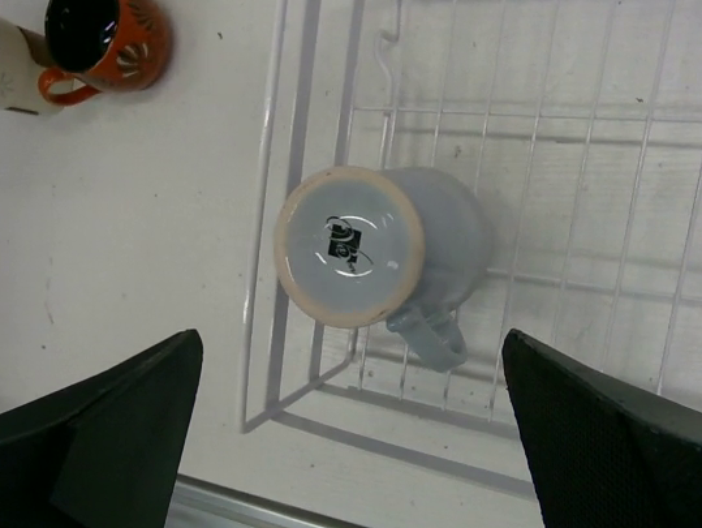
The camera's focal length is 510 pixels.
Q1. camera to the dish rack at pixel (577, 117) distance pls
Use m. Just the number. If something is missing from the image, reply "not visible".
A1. 0.296

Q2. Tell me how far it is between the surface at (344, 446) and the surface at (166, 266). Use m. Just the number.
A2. 0.203

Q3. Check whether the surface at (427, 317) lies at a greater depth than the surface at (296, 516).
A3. nope

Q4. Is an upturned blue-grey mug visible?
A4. yep

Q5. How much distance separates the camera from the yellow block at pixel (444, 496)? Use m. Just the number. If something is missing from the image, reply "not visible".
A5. not visible

